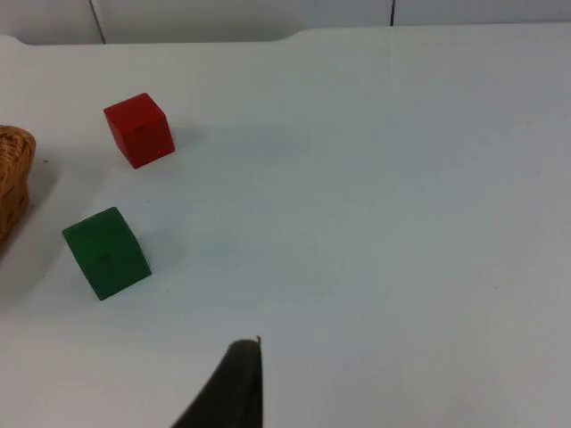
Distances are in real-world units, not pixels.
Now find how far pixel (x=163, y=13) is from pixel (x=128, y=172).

280 millimetres

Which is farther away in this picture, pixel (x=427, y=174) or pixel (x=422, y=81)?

pixel (x=422, y=81)

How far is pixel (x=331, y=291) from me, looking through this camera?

464 millimetres

